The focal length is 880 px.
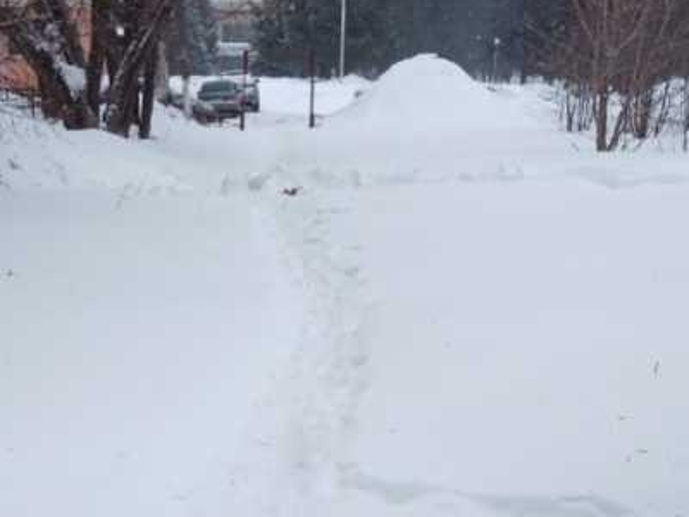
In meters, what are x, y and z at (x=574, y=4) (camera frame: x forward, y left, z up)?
(14.86, -3.80, 4.23)

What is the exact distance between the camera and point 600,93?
1468cm

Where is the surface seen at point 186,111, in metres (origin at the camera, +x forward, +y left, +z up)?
(28.73, 5.24, 4.89)

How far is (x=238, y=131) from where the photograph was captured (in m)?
22.9

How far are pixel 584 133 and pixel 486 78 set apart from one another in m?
48.0

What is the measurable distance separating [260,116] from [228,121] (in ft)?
9.07

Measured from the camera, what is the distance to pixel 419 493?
3694mm

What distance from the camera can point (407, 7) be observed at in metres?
60.2

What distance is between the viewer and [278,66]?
52.8 meters

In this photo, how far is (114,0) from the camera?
1426 centimetres

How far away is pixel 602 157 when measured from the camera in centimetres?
1268

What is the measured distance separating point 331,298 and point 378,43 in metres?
46.1

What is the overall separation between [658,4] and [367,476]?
12.8 m

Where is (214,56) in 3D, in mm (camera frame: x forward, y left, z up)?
(55949, 8411, 13080)

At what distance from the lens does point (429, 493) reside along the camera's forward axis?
12.1ft

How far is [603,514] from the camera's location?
3476 millimetres
